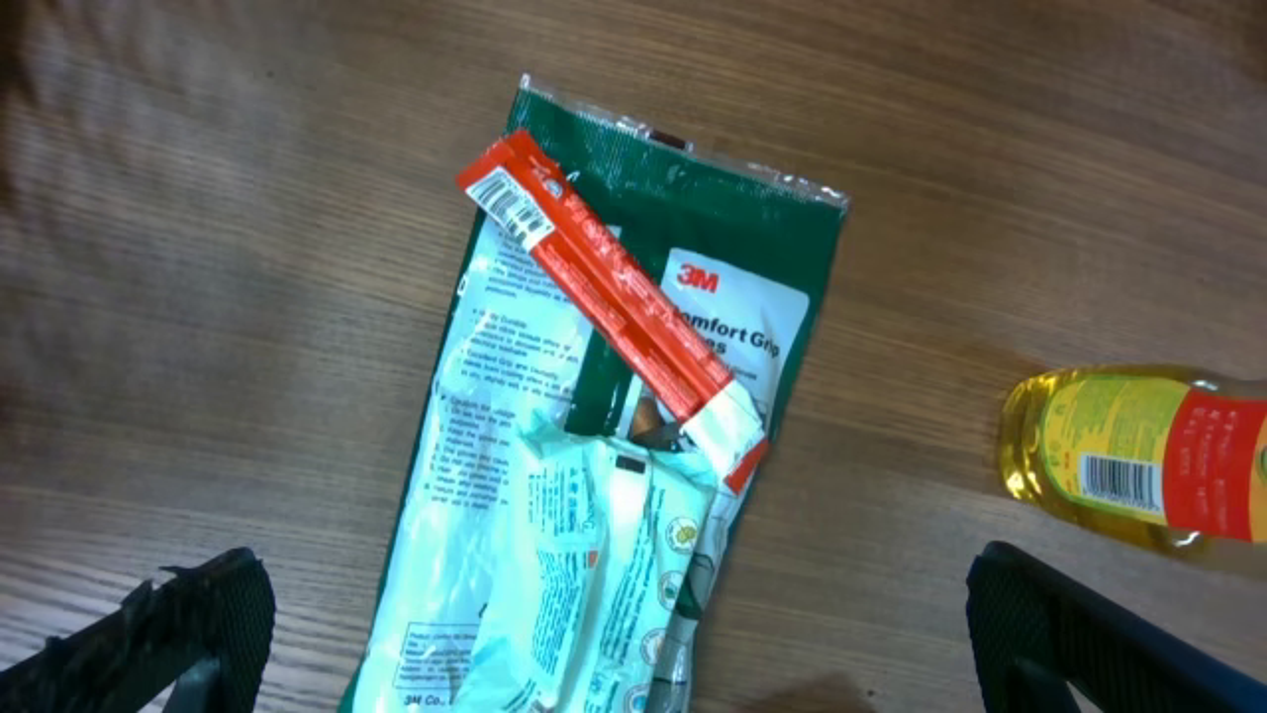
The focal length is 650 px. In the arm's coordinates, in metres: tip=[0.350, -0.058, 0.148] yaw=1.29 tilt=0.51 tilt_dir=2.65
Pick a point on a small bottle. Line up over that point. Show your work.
Small bottle: at (1133, 442)
Going straight down, the gripper lands at: (590, 472)
Offset right in the picture ~ 0.183 m
Offset up in the picture ~ 0.013 m
Picture right, in the arm's axes = (cos(yaw), sin(yaw)) = (cos(1.29), sin(1.29)) = (0.277, 0.961)
Picture up, in the arm's axes = (-sin(yaw), cos(yaw)) = (-0.961, 0.277)
Move = offset right * picture right + offset up * picture up = 0.183 * (0.277, 0.961) + 0.013 * (-0.961, 0.277) = (0.038, 0.179) m
New position = tip + move = (0.350, -0.058) + (0.038, 0.179) = (0.388, 0.121) m
Distance to move = sqrt(0.038**2 + 0.179**2) = 0.183 m
Lined up before the move (within 0.02 m)? 0.183 >= 0.02, so no
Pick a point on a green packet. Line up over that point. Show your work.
Green packet: at (727, 226)
Going straight down, the gripper lands at: (590, 472)
Offset right in the picture ~ 0.054 m
Offset up in the picture ~ 0.094 m
Picture right, in the arm's axes = (cos(yaw), sin(yaw)) = (cos(1.29), sin(1.29)) = (0.277, 0.961)
Picture up, in the arm's axes = (-sin(yaw), cos(yaw)) = (-0.961, 0.277)
Move = offset right * picture right + offset up * picture up = 0.054 * (0.277, 0.961) + 0.094 * (-0.961, 0.277) = (-0.075, 0.078) m
New position = tip + move = (0.350, -0.058) + (-0.075, 0.078) = (0.275, 0.020) m
Distance to move = sqrt((-0.075)**2 + 0.078**2) = 0.108 m
Lined up before the move (within 0.02 m)? 0.108 >= 0.02, so no
